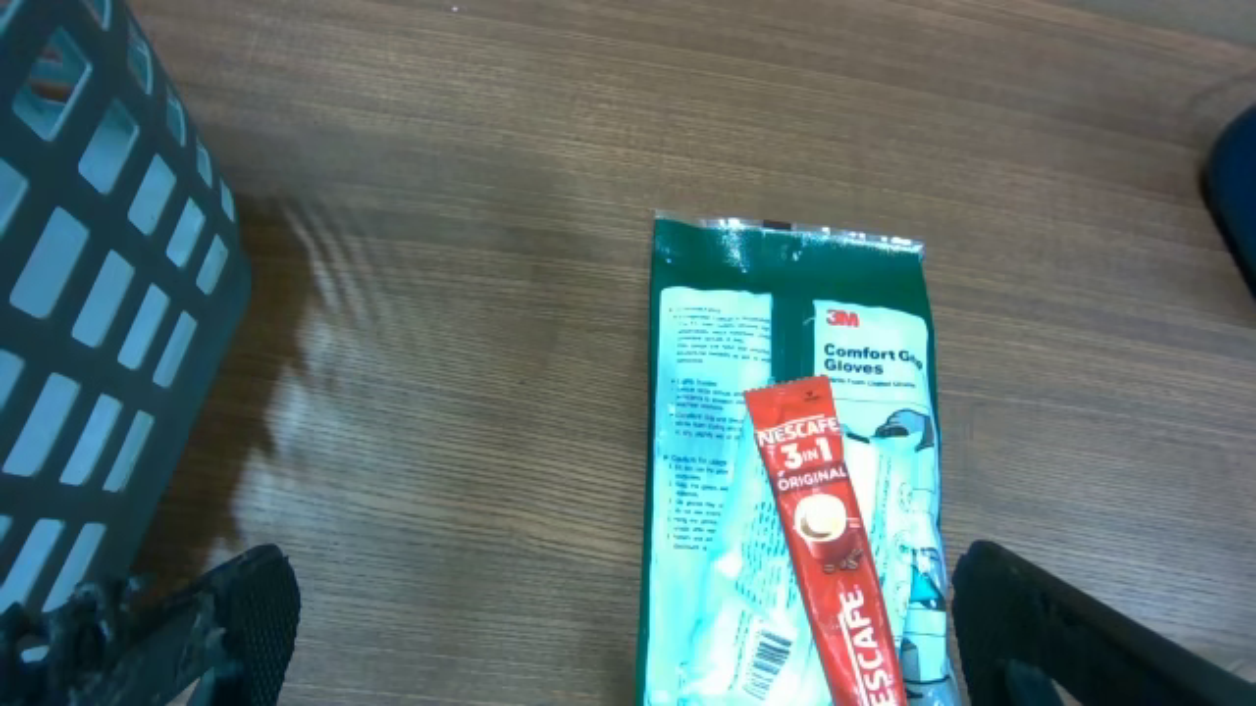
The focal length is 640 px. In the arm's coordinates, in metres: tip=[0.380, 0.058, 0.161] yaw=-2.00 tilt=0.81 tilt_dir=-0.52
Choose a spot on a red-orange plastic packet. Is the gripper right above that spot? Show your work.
Red-orange plastic packet: at (791, 408)
Spot straight below the gripper: (582, 585)
Gap right in the picture ≈ 0.074 m
Gap up in the picture ≈ 0.064 m
Picture right, in the arm's axes = (cos(yaw), sin(yaw)) = (cos(-2.00), sin(-2.00)) = (-0.416, -0.909)
Picture up, in the arm's axes = (-sin(yaw), cos(yaw)) = (0.909, -0.416)
Move = gap right × picture right + gap up × picture up = 0.074 × (-0.416, -0.909) + 0.064 × (0.909, -0.416) = (0.027, -0.094) m
New position = tip + move = (0.380, 0.058) + (0.027, -0.094) = (0.407, -0.036) m
Distance to move = √(0.027² + (-0.094)²) = 0.098 m
Lined up (within 0.02 m)? 0.098 ≥ 0.02, so no
